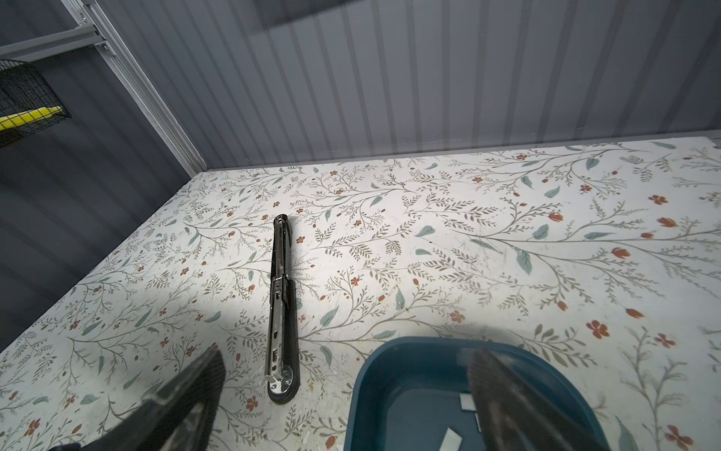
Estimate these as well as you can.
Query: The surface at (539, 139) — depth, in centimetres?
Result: Around 49.3 centimetres
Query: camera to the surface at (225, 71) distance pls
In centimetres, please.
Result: Around 60.3 centimetres
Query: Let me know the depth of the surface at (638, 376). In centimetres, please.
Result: Around 21.9 centimetres
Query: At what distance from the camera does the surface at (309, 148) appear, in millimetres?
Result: Around 681 millimetres
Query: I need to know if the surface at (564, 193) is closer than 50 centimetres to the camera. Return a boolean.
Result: True
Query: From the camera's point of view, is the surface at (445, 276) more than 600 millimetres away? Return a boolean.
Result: False
